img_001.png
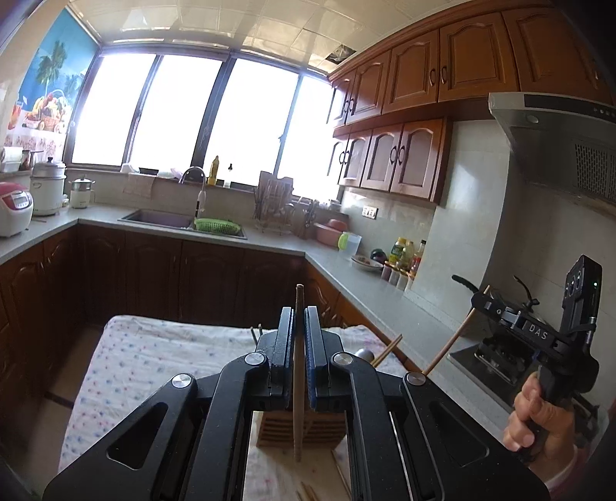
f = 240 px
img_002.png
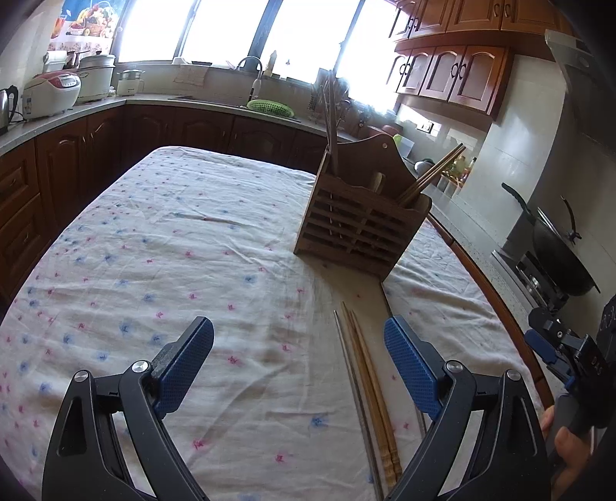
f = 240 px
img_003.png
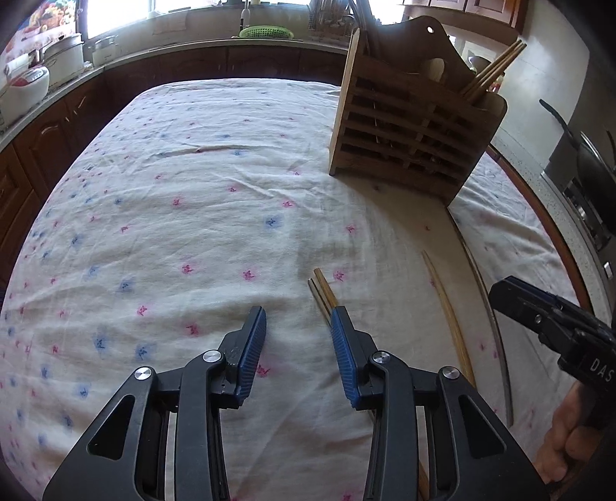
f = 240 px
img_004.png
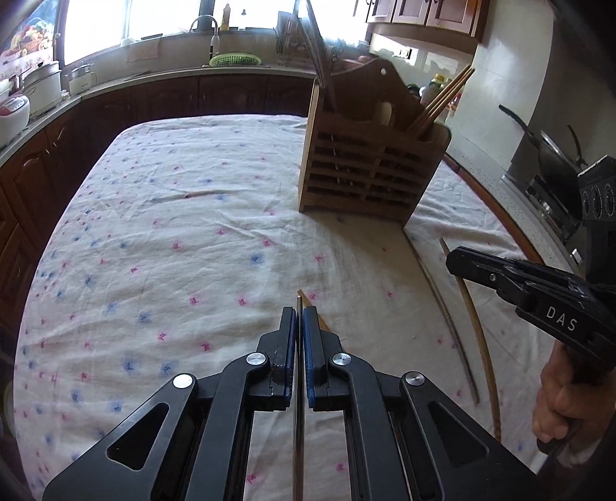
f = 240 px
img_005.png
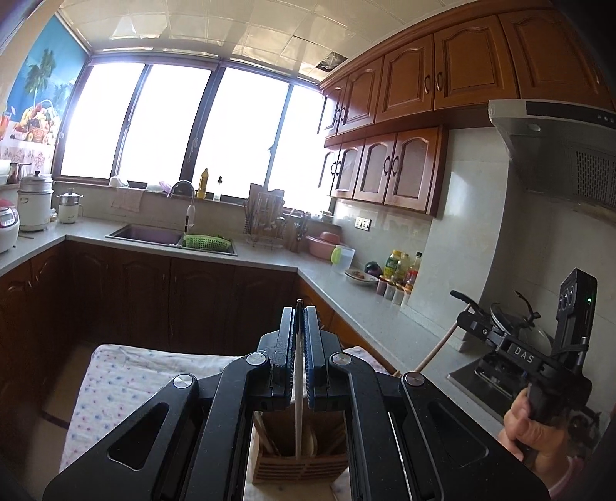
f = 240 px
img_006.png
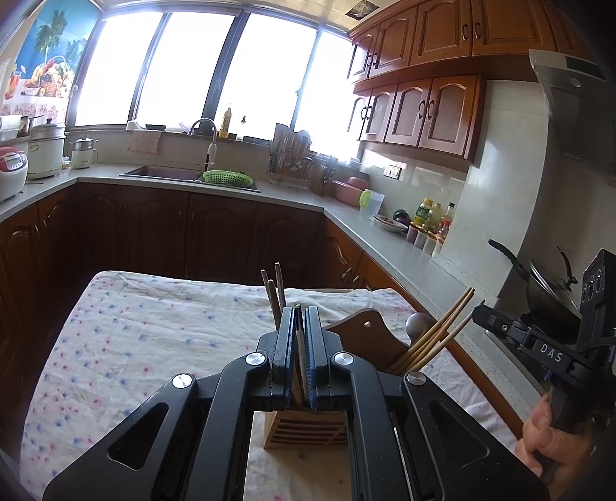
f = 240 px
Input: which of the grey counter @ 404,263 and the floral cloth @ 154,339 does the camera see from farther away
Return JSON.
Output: {"value": "grey counter"}
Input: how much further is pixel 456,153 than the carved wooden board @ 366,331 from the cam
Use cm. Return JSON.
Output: {"value_cm": 52.8}
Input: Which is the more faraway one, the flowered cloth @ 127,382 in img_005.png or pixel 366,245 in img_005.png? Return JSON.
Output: {"value": "pixel 366,245 in img_005.png"}
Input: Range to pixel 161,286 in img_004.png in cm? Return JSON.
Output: {"value_cm": 17.3}
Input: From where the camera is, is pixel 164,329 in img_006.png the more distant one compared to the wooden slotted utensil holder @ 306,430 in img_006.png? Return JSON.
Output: {"value": true}
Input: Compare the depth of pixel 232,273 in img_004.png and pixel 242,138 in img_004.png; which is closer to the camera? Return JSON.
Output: {"value": "pixel 232,273 in img_004.png"}
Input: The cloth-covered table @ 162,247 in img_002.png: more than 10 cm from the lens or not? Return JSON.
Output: {"value": true}
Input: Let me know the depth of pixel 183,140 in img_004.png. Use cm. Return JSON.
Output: {"value_cm": 35.4}
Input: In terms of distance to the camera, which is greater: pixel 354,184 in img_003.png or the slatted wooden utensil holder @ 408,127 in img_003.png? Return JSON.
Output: {"value": "pixel 354,184 in img_003.png"}
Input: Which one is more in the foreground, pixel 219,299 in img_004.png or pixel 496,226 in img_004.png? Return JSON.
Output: {"value": "pixel 219,299 in img_004.png"}
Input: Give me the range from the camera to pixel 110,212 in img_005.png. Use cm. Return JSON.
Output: {"value_cm": 134.2}
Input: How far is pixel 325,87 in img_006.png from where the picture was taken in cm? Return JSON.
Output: {"value_cm": 162.8}
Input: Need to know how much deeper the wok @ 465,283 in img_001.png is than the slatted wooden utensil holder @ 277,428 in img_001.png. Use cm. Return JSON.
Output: {"value_cm": 41.9}
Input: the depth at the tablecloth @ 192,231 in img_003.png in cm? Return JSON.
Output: {"value_cm": 15.2}
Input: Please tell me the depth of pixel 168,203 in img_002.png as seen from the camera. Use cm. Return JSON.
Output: {"value_cm": 31.7}
